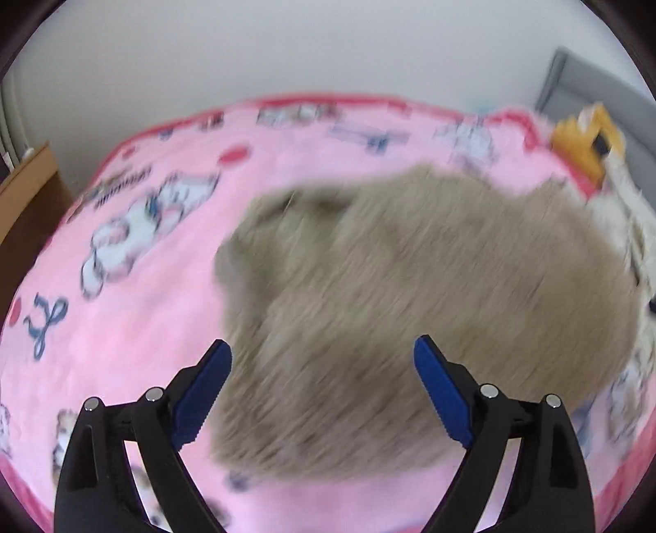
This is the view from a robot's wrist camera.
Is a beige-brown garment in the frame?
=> Yes
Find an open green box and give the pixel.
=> No open green box in view
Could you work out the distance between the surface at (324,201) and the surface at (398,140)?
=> About 0.417 meters
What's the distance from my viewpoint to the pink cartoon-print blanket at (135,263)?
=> About 0.315 meters
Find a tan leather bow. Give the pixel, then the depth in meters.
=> Tan leather bow not found
